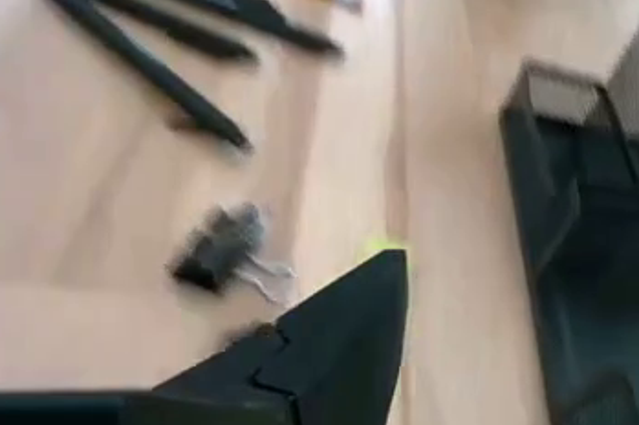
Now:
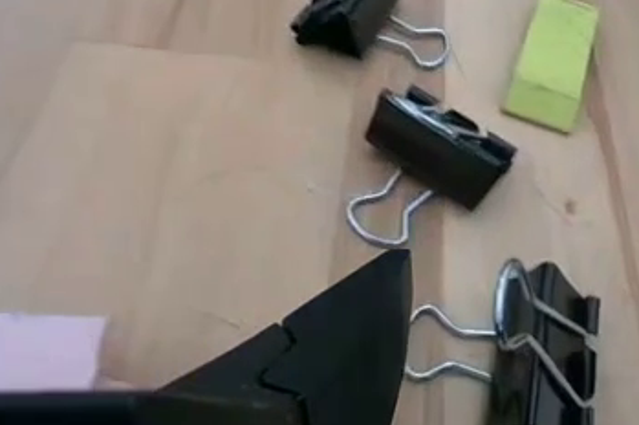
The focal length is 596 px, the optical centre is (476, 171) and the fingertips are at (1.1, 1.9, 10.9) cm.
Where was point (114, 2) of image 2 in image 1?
[27, 241]
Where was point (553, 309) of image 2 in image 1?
out of view
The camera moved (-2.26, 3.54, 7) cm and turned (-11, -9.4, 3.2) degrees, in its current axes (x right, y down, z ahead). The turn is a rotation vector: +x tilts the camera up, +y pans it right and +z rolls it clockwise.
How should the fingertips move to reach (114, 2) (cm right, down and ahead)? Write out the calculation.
Same point in image 1: (27, 241)
Lens distortion: small
With the camera's turn undone = (27, 241) rotated by (11, 9.4, -3.2) degrees = (168, 145)
Parallax in y = 145 − 2 = 143 px
Pixels from centre = 145 − 171 = -26 px
Depth = (focal length × move down − pixels from centre × move ahead) ÷ parallax = (596 × 3.54 − (-26) × 7) ÷ 143 = (2109.84 − (-182)) ÷ 143 = 2291.84 ÷ 143 = 16.0 cm
Right of the camera = (x − centre x) × depth ÷ focal length = (114 − 476) × 16.0 ÷ 596 = -9.7 cm
Down from the camera = (y − centre y) × depth ÷ focal length = (2 − 171) × 16.0 ÷ 596 = -4.5 cm
From the fingertips = (right, down, depth) − fingertips = (-9.7, -4.5, 16.0) − (1.1, 1.9, 10.9) = (-10.8, -6.4, 5.1) cm
Between the fingers? no
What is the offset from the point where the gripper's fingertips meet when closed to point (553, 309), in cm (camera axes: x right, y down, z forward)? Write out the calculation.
Same point in image 1: out of view, so can't triangulate
Depth ≈ 12.3 cm
Right of the camera = (x − centre x) × depth ÷ focal length = (553 − 476) × 12.3 ÷ 596 = 1.6 cm
Down from the camera = (y − centre y) × depth ÷ focal length = (309 − 171) × 12.3 ÷ 596 = 2.8 cm
From the fingertips = (right, down, depth) − fingertips = (1.6, 2.8, 12.3) − (1.1, 1.9, 10.9) = (0.5, 0.9, 1.4) cm
Between the fingers? maybe
